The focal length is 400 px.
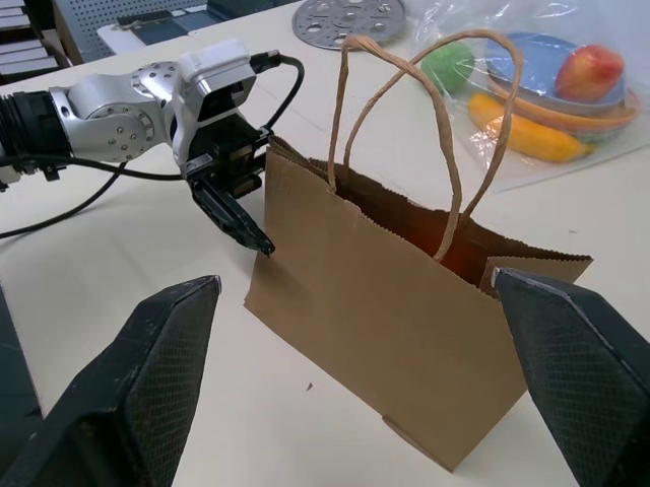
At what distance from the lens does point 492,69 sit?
1.624 feet

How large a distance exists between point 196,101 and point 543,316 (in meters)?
0.23

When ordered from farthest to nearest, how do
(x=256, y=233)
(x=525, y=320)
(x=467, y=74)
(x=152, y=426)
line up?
(x=467, y=74)
(x=256, y=233)
(x=525, y=320)
(x=152, y=426)

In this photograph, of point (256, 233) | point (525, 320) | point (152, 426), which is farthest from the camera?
point (256, 233)

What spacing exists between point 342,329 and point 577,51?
46.4cm

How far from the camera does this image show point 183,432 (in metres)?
0.08

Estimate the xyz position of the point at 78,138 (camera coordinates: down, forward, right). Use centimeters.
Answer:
(-7.6, 29.0, -17.5)

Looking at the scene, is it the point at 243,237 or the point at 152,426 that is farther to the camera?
the point at 243,237

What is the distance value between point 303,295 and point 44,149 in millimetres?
214

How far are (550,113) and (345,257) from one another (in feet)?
1.25

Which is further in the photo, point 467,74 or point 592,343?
point 467,74

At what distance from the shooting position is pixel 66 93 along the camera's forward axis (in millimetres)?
292

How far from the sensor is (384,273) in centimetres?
22.9

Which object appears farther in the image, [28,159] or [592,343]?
[28,159]

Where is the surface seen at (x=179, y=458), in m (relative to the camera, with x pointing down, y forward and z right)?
(0.041, 0.075, -0.026)

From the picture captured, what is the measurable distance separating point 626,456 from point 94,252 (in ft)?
1.42

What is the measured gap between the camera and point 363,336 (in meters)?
0.27

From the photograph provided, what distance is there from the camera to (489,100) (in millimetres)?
494

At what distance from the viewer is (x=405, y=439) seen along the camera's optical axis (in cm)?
28.7

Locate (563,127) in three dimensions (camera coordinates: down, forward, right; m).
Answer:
(-0.138, 0.470, 0.292)

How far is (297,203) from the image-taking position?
0.825 ft

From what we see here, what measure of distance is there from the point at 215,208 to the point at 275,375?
0.14m

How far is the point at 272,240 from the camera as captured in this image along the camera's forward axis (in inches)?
11.16
